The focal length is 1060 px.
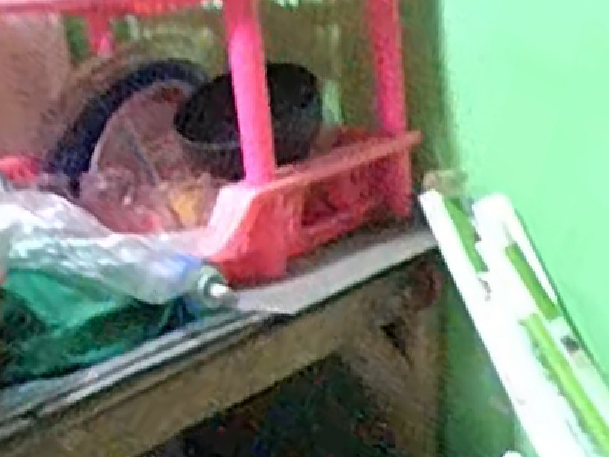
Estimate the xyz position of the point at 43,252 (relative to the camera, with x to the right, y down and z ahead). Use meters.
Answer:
(-0.201, 0.019, 0.836)

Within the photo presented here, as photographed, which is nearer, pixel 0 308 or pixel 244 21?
pixel 0 308

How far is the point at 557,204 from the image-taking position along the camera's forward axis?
1.07m

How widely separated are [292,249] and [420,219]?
13.9 cm

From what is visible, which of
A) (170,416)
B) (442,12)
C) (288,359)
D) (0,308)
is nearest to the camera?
(0,308)

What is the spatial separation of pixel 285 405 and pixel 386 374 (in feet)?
0.45

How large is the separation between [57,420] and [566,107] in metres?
0.57

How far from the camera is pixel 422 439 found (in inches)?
45.66

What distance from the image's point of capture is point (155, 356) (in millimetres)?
844

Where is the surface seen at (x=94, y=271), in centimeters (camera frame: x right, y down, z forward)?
(-16.1, 3.4, 82.6)

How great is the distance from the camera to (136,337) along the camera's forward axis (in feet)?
2.84

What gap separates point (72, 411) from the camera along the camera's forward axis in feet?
2.56

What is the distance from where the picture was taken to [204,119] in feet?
3.58

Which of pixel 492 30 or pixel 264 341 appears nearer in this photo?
pixel 264 341

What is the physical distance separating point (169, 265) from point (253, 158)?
0.14 m

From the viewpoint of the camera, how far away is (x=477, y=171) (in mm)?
1118

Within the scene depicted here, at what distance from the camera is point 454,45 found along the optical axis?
43.71 inches

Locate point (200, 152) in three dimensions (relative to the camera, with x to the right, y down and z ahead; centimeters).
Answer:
(-10.3, -7.5, 107.6)

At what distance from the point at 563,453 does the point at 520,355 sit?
105 millimetres

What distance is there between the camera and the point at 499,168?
3.573ft

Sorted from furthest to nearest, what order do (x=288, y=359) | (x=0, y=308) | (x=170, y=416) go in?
(x=288, y=359) → (x=170, y=416) → (x=0, y=308)

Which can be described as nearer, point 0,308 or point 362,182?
point 0,308

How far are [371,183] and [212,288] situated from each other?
290 mm
